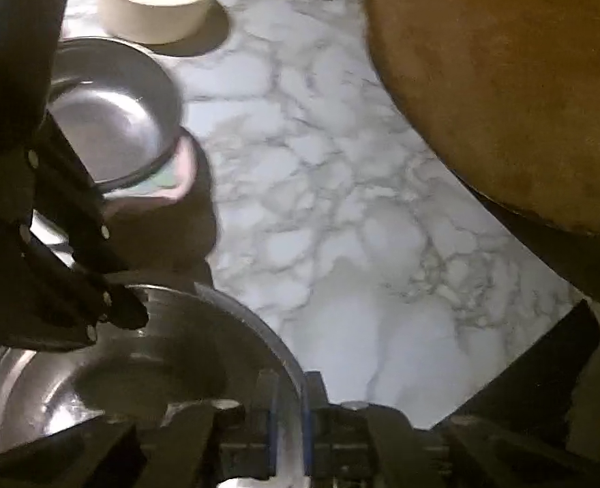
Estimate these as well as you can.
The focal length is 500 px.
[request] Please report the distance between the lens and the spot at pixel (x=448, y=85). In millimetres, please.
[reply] 423
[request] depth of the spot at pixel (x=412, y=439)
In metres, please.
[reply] 0.084
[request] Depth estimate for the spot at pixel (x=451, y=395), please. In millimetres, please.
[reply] 366
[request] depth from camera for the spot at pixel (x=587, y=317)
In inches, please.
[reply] 18.0
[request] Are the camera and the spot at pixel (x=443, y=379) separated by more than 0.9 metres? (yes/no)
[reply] no
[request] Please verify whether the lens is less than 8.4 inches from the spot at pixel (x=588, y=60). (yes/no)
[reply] no
